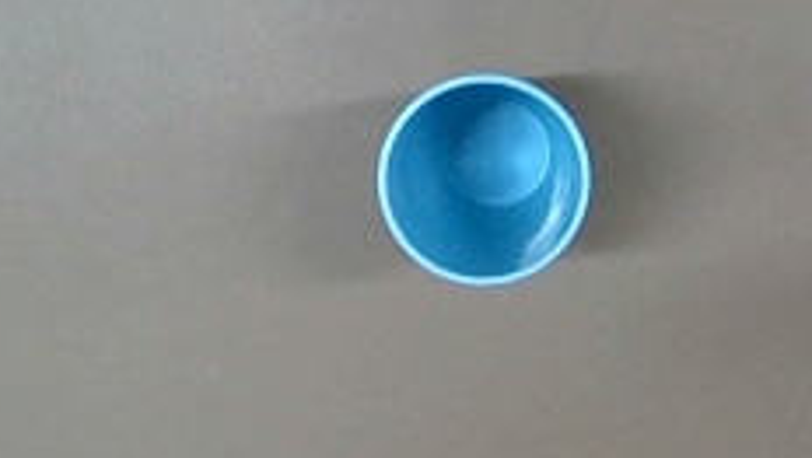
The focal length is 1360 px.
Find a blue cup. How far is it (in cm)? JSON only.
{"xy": [481, 166], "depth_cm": 59.0}
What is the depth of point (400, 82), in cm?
59.8
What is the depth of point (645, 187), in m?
0.605
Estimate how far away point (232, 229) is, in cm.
60.8
